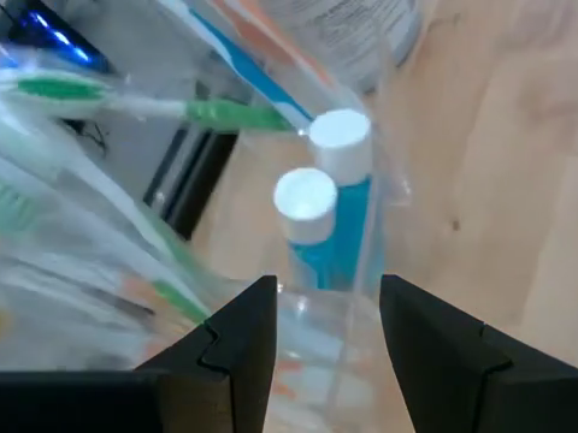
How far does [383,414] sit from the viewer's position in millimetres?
181

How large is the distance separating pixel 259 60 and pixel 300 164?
3.78 inches

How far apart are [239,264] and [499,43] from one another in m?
0.205

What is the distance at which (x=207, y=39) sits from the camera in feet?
0.522

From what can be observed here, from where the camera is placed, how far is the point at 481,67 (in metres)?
0.227

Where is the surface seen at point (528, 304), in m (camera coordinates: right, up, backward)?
(0.107, -0.040, -0.173)

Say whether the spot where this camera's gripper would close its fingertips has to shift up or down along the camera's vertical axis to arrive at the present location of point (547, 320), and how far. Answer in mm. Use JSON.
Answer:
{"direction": "down", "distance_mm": 25}

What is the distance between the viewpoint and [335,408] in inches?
6.86

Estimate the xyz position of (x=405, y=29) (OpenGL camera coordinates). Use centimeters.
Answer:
(7.2, 11.6, -24.1)

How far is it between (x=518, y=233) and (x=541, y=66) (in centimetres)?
9.7

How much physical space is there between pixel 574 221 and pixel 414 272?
0.075 metres

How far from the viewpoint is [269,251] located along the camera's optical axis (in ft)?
0.802

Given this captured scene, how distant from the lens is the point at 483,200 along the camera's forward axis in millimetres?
198

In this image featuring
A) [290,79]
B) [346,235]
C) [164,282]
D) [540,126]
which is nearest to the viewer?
[164,282]

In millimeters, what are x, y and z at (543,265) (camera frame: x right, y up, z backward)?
(116, -22, -176)

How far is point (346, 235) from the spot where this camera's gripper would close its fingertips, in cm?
4.5

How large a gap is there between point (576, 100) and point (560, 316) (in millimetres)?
111

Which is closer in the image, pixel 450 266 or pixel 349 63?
pixel 450 266

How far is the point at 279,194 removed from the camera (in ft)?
0.453

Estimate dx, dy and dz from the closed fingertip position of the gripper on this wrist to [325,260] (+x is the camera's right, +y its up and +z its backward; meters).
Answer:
(0.004, 0.003, -0.043)

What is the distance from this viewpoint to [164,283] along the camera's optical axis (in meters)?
0.118

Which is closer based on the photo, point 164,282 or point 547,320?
point 164,282

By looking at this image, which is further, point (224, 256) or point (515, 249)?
point (224, 256)

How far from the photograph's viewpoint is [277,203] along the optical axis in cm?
13.7

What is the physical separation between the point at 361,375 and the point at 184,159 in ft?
0.617

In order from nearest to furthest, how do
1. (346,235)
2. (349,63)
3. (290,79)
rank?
(346,235), (290,79), (349,63)

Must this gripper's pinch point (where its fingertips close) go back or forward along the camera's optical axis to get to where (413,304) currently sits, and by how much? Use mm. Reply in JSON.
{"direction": "back", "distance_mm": 25}
